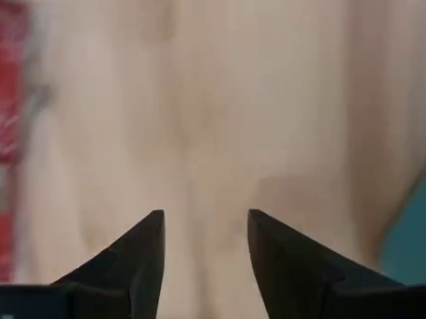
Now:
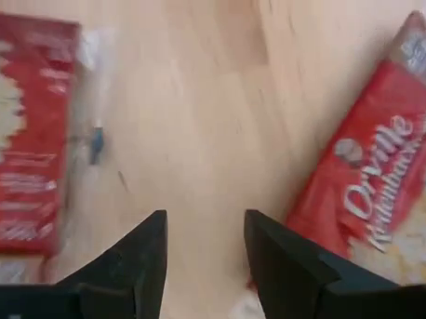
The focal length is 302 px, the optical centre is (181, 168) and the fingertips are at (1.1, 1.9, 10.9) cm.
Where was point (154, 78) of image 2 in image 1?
[86, 46]
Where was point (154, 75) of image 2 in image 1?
[86, 44]
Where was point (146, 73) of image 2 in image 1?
[79, 42]
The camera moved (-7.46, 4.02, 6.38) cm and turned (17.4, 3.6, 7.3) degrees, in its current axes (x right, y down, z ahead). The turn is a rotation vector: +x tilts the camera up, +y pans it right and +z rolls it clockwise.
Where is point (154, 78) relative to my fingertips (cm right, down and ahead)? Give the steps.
Same point in image 1: (86, 46)
Lens distortion: small
Without the rotation = (86, 46) rotated by (-17.4, -3.6, -7.3) degrees = (63, 155)
Parallax in x = 63 - 154 = -91 px
Pixels from centre = 63 - 181 = -118 px
Depth = (focal length × move right - pixels from centre × move ahead) / parallax = (302 × (-7.46) - (-118) × 6.38) / (-91) = (-2252.92 - (-752.84)) / (-91) = -1500.08 / (-91) = 16.5 cm
Right of the camera = (x - centre x) × depth / focal length = (154 - 181) × 16.5 / 302 = -1.5 cm
Down from the camera = (y - centre y) × depth / focal length = (78 - 168) × 16.5 / 302 = -4.9 cm
From the fingertips = (right, down, depth) - fingertips = (-1.5, -4.9, 16.5) - (1.1, 1.9, 10.9) = (-2.6, -6.8, 5.6) cm
Would the fingertips close on that exact spot? no
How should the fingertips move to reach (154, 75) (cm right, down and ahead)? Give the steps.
Same point in image 1: (86, 44)
Lens distortion: small
Without the rotation = (86, 44) rotated by (-17.4, -3.6, -7.3) degrees = (63, 154)
Parallax in x = 63 - 154 = -91 px
Pixels from centre = 63 - 181 = -118 px
Depth = (focal length × move right - pixels from centre × move ahead) / parallax = (302 × (-7.46) - (-118) × 6.38) / (-91) = (-2252.92 - (-752.84)) / (-91) = -1500.08 / (-91) = 16.5 cm
Right of the camera = (x - centre x) × depth / focal length = (154 - 181) × 16.5 / 302 = -1.5 cm
Down from the camera = (y - centre y) × depth / focal length = (75 - 168) × 16.5 / 302 = -5.1 cm
From the fingertips = (right, down, depth) - fingertips = (-1.5, -5.1, 16.5) - (1.1, 1.9, 10.9) = (-2.6, -7.0, 5.6) cm
Would the fingertips close on that exact spot? no
